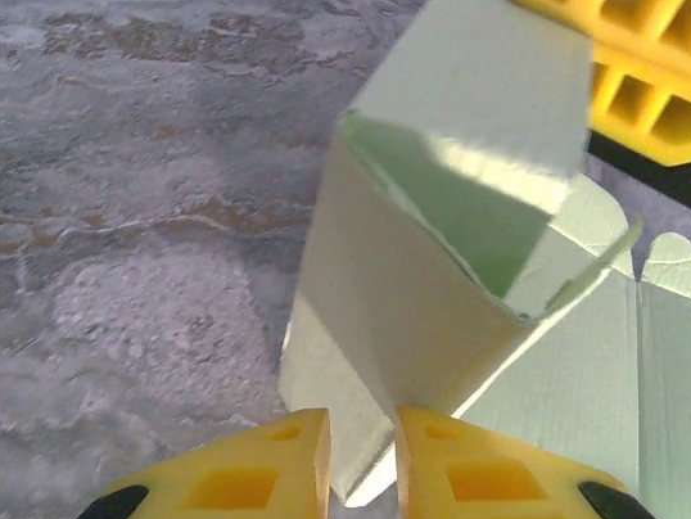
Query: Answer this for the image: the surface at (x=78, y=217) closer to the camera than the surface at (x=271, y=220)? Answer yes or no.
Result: Yes.
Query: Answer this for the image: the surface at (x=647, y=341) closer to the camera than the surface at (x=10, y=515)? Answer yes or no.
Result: No.
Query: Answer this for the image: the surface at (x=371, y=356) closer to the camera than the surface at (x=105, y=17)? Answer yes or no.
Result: Yes.
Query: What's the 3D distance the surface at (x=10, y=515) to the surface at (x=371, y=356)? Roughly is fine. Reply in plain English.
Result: Straight line: 4 inches.
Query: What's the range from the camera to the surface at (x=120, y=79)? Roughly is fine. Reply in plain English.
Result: Maybe 8 inches.
